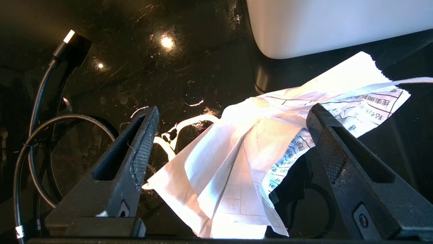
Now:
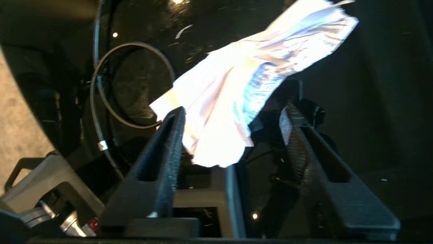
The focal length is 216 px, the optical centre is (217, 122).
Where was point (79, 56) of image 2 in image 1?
[16, 117]
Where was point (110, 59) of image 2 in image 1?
[52, 127]
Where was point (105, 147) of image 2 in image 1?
[20, 235]
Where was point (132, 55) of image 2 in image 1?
[77, 127]
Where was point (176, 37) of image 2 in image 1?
[131, 116]
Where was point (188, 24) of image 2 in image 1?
[145, 105]
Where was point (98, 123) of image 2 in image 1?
[20, 202]
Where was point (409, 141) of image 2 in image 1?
out of view
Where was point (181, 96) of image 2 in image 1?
hidden
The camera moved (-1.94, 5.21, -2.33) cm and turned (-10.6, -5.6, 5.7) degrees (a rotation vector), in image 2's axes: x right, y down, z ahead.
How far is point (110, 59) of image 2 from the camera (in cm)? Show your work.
Match in image 1: (52, 127)
Lens distortion: small
With the camera's turn undone = (52, 127) rotated by (10.6, 5.6, -5.7) degrees = (82, 102)
Parallax in y = 102 − 59 = 43 px
Pixels from centre = 102 − 122 = -20 px
Depth = (focal length × move down − pixels from centre × move ahead) / parallax = (216 × 5.21 − (-20) × (-2.33)) / 43 = (1125.36 − 46.6) / 43 = 1078.76 / 43 = 25.1 cm
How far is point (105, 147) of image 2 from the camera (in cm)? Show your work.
Match in image 1: (20, 235)
Lens distortion: small
With the camera's turn undone = (20, 235) rotated by (10.6, 5.6, -5.7) degrees = (77, 197)
Parallax in y = 197 − 147 = 50 px
Pixels from centre = 197 − 122 = 75 px
Depth = (focal length × move down − pixels from centre × move ahead) / parallax = (216 × 5.21 − 75 × (-2.33)) / 50 = (1125.36 − (-174.75)) / 50 = 1300.11 / 50 = 26.0 cm
